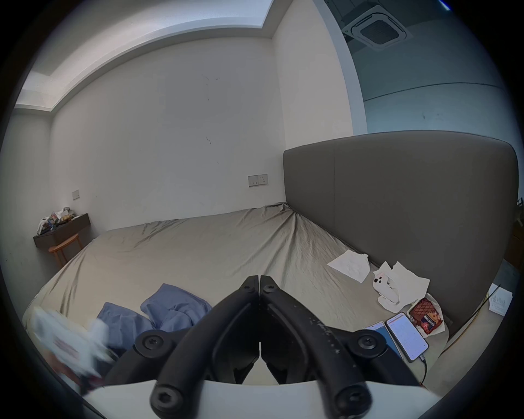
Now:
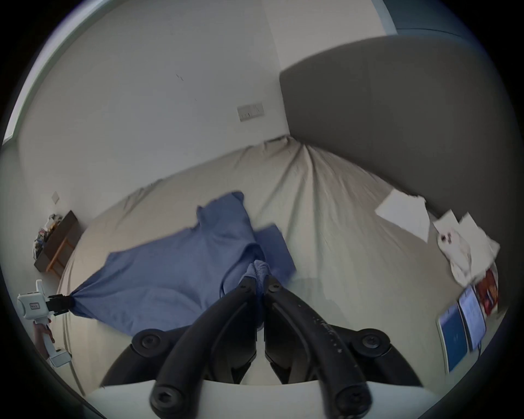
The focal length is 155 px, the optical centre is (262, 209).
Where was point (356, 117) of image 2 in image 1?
[327, 199]
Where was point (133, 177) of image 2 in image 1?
[154, 210]
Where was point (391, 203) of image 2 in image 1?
[341, 258]
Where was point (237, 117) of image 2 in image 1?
[247, 183]
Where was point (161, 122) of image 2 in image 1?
[188, 174]
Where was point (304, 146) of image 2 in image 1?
[294, 214]
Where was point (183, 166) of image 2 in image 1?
[198, 213]
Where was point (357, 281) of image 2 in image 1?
[303, 297]
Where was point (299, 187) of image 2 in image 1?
[281, 245]
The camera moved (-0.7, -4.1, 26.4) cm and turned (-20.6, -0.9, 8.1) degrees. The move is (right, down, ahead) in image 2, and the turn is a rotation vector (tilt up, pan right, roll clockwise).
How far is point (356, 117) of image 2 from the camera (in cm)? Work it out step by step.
Same point in image 1: (327, 199)
Lens distortion: too large to triangulate
Estimated depth ≈ 40.8 cm
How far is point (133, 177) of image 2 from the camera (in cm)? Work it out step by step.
Same point in image 1: (154, 210)
Lens distortion: too large to triangulate
Estimated depth ≈ 89.9 cm
